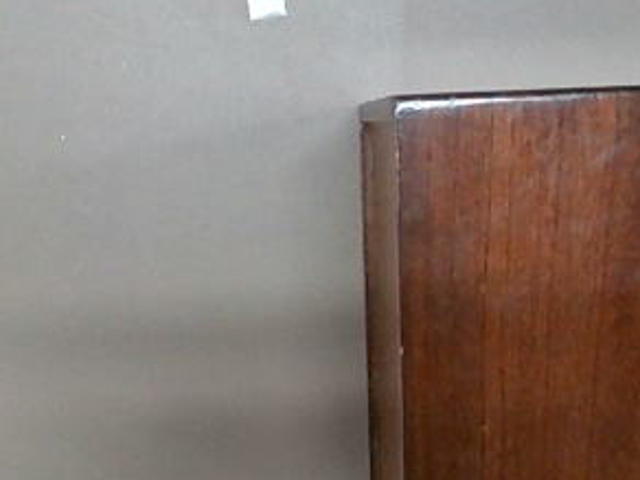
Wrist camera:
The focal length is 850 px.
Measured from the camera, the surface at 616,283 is 386 millimetres away.
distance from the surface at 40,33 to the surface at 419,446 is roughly 371 millimetres
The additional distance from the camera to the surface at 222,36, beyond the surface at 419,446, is 176 millimetres.
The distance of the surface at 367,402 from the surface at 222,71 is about 251 millimetres.
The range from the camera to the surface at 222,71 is 570 millimetres.
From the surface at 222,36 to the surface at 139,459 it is 304 millimetres.
